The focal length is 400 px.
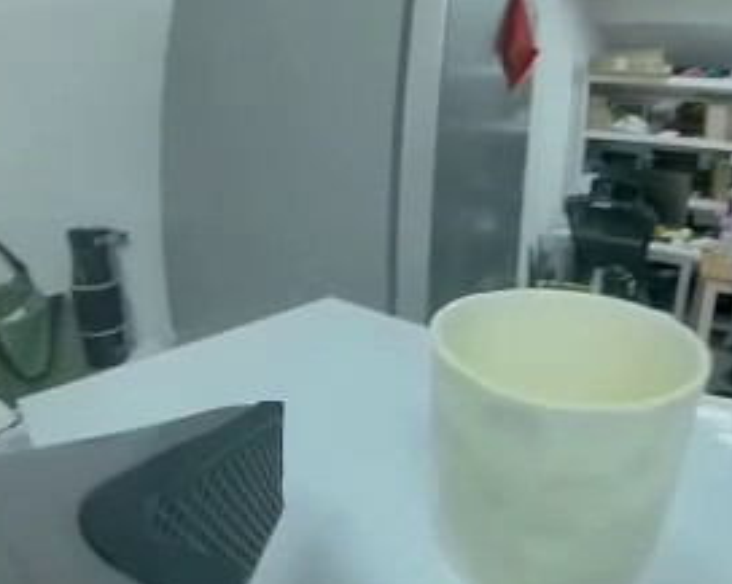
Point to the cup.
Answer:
(566, 448)

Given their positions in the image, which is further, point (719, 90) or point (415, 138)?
point (719, 90)

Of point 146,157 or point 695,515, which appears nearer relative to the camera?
point 695,515

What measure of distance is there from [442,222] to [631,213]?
1648 mm

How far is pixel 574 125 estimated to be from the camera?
253.1 cm

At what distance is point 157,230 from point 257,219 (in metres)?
0.384

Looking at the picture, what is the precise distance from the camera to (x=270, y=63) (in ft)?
1.804

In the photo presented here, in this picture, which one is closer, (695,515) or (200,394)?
(695,515)

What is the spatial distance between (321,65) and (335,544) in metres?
0.522

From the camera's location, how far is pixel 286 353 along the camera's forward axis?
0.979 ft

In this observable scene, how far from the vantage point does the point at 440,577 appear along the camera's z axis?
13.0 cm

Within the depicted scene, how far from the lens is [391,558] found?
0.461ft

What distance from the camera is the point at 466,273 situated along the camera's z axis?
0.574m

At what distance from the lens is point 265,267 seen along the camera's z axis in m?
0.638

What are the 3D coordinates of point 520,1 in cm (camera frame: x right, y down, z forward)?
(21.8, -47.0, 51.6)

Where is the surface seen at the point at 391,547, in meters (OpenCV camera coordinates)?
(0.004, 0.094, 0.145)

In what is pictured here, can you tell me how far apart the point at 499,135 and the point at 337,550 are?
610mm

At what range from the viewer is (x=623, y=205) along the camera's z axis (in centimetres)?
163.9
